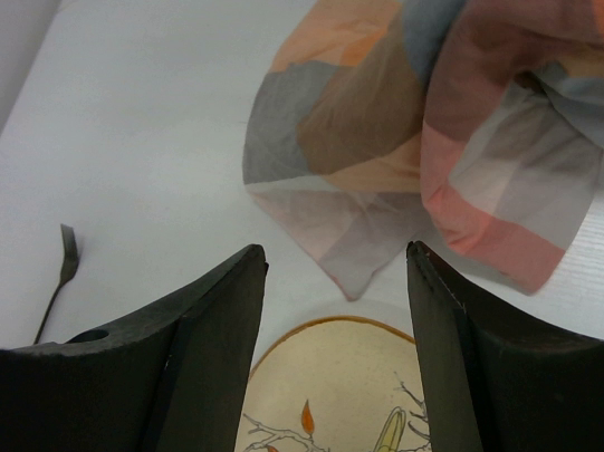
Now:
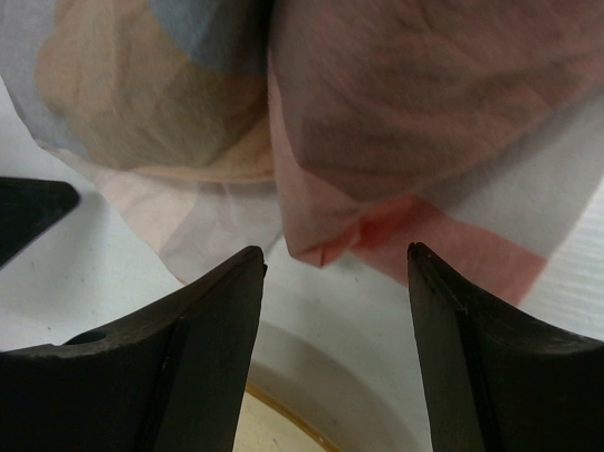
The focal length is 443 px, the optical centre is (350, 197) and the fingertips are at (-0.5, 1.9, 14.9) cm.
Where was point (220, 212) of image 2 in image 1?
[367, 233]
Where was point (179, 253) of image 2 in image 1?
[334, 259]
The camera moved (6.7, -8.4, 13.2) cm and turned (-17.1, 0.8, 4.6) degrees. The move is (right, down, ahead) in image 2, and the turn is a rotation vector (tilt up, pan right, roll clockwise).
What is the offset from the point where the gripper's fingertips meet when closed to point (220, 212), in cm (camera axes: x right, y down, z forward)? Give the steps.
Same point in image 1: (367, 233)
Lens distortion: small
Without the rotation = (367, 233) rotated by (17.1, -0.8, -4.6) degrees = (359, 98)
Shift in x = 359 - 220 = 139 px
Pixels from centre = 359 - 350 = 9 px
Depth = (focal length * move right - pixels from centre * move ahead) / shift = (443 * 6.7 - 9 * 13.2) / 139 = (2968.1 - 118.8) / 139 = 2849.3 / 139 = 20.5 cm
Right of the camera = (x - centre x) * depth / focal length = (220 - 350) * 20.5 / 443 = -6.0 cm
Down from the camera = (y - centre y) * depth / focal length = (212 - 197) * 20.5 / 443 = 0.7 cm
Offset = (right, down, depth) - fingertips = (-6.0, 0.7, 20.5) - (-0.5, 1.9, 14.9) = (-5.5, -1.2, 5.6) cm
Between the fingers? no
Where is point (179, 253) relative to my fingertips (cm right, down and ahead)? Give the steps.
Same point in image 1: (334, 259)
Lens distortion: small
Without the rotation = (334, 259) rotated by (17.1, -0.8, -4.6) degrees = (327, 127)
Shift in x = 327 - 179 = 148 px
Pixels from centre = 327 - 350 = -23 px
Depth = (focal length * move right - pixels from centre * move ahead) / shift = (443 * 6.7 - (-23) * 13.2) / 148 = (2968.1 - (-303.6)) / 148 = 3271.7 / 148 = 22.1 cm
Right of the camera = (x - centre x) * depth / focal length = (179 - 350) * 22.1 / 443 = -8.5 cm
Down from the camera = (y - centre y) * depth / focal length = (253 - 197) * 22.1 / 443 = 2.8 cm
Offset = (right, down, depth) - fingertips = (-8.5, 2.8, 22.1) - (-0.5, 1.9, 14.9) = (-8.0, 0.9, 7.2) cm
Between the fingers? no
